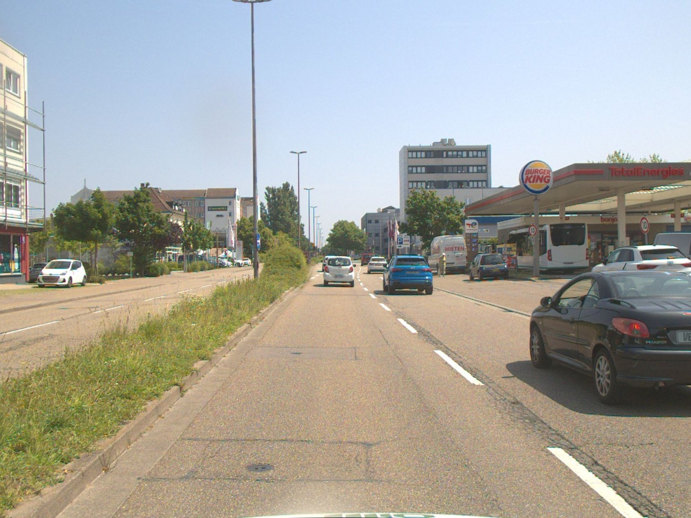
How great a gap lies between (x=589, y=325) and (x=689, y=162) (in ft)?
120

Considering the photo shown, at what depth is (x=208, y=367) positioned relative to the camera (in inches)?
360

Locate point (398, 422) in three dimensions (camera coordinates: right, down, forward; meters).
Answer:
(0.51, 1.50, 6.70)

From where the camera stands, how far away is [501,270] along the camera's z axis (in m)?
39.0

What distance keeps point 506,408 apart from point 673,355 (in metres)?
1.77

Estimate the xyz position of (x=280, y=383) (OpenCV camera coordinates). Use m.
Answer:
(-0.80, 1.48, 8.65)

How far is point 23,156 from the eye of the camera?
4513 centimetres

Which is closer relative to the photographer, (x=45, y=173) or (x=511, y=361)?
(x=511, y=361)

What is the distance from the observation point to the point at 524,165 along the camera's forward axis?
38.8 metres

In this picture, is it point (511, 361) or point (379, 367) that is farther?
point (511, 361)

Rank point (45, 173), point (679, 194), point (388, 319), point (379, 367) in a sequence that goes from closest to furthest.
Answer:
point (379, 367), point (388, 319), point (45, 173), point (679, 194)

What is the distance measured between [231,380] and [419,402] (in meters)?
2.54

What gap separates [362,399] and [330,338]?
19.1 feet

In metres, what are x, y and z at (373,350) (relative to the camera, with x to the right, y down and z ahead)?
(0.47, 1.48, 11.82)

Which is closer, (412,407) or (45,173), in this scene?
(412,407)

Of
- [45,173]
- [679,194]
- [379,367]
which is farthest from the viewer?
[679,194]

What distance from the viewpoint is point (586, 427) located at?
21.9ft

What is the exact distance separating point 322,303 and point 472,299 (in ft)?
20.2

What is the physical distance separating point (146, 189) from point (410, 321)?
140 ft

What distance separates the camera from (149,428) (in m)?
6.08

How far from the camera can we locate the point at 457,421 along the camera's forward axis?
6740 millimetres

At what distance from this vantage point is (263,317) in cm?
1690

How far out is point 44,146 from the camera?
4550 cm
